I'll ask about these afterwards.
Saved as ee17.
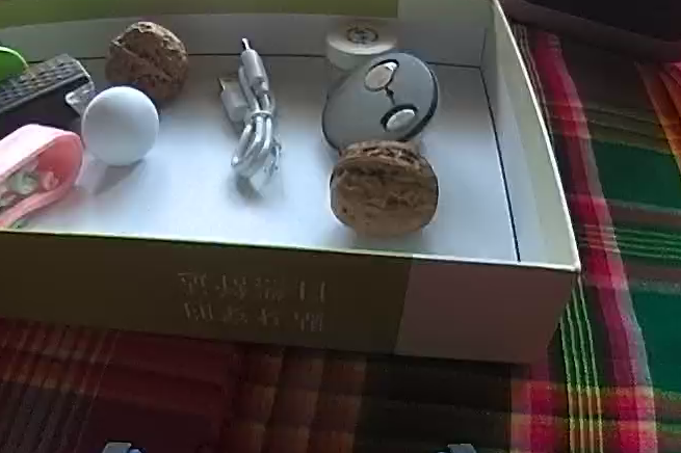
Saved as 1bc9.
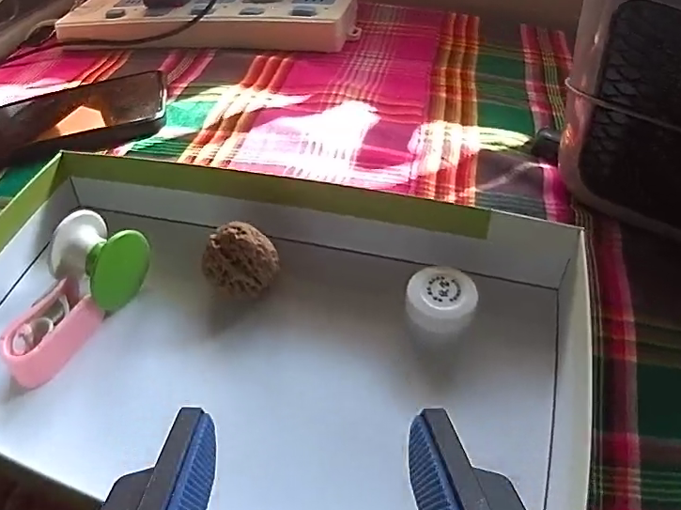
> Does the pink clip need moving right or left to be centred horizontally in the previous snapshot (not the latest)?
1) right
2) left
1
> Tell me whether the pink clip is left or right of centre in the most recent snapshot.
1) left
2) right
1
